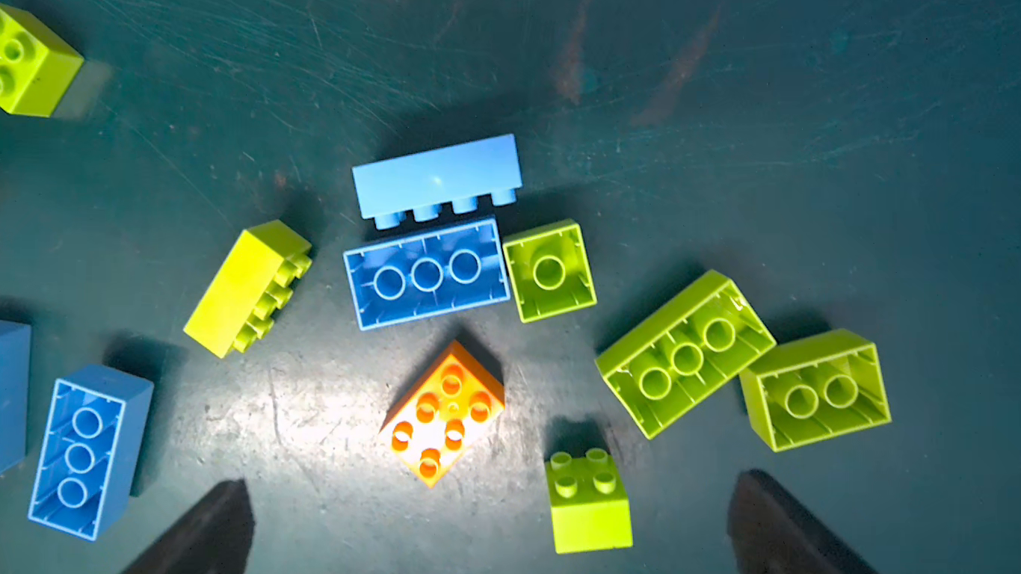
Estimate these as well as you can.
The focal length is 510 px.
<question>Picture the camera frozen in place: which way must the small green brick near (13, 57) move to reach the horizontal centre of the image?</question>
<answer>right</answer>
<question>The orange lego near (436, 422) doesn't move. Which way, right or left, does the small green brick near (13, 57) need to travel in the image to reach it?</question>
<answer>right</answer>
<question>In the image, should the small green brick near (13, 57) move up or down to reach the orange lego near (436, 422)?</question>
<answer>down</answer>
